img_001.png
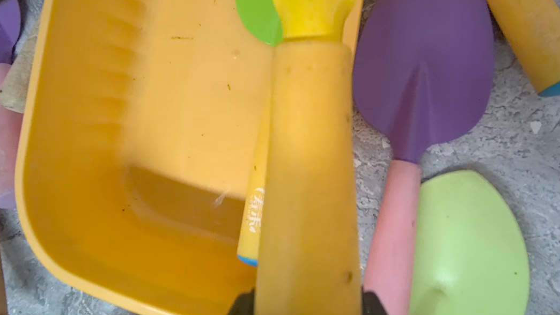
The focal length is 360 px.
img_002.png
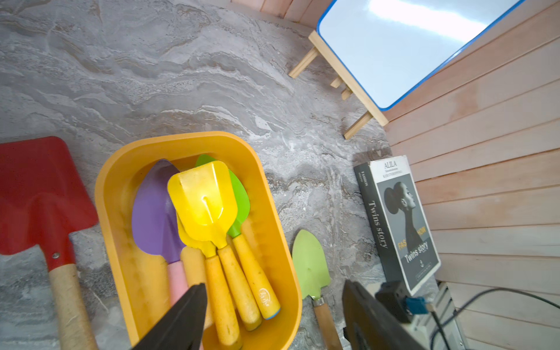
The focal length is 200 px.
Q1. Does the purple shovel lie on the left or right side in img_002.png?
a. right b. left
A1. b

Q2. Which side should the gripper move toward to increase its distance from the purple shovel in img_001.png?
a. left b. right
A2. a

